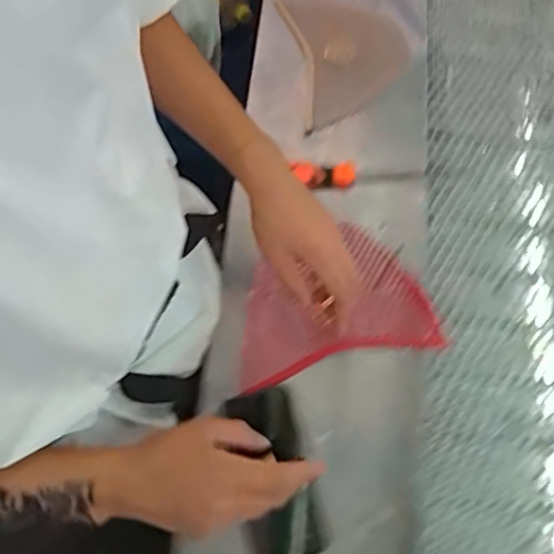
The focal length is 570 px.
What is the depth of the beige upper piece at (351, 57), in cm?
81.4
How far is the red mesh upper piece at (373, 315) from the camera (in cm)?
66.3
